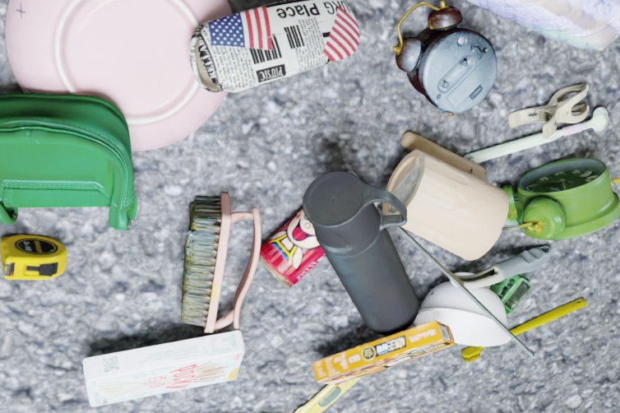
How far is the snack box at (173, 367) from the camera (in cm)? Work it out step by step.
Opposite edges: (85, 382), (243, 354)
Real size across the line of sight ~ 16.8 cm
Apparent size = sqrt((243 - 85)**2 + (382 - 354)**2) = 160 px
Focal length ~ 750 px
Distance from the camera = focal length * real size / apparent size = 750 * 16.8 / 160 = 78.8 cm
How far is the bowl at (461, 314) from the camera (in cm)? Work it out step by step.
Opposite edges: (413, 322), (510, 339)
Real size across the line of sight ~ 11.8 cm
Apparent size = sqrt((510 - 413)**2 + (339 - 322)**2) = 98 px
Distance from the camera = focal length * real size / apparent size = 750 * 11.8 / 98 = 90.3 cm
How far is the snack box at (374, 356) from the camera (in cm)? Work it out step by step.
Opposite edges: (315, 377), (450, 330)
Real size across the line of sight ~ 16.4 cm
Apparent size = sqrt((450 - 315)**2 + (377 - 330)**2) = 143 px
Distance from the camera = focal length * real size / apparent size = 750 * 16.4 / 143 = 86.0 cm
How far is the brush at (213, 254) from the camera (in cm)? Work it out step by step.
Opposite edges: (226, 192), (210, 333)
Real size across the line of sight ~ 14.4 cm
Apparent size = sqrt((226 - 210)**2 + (333 - 192)**2) = 142 px
Distance from the camera = focal length * real size / apparent size = 750 * 14.4 / 142 = 76.1 cm
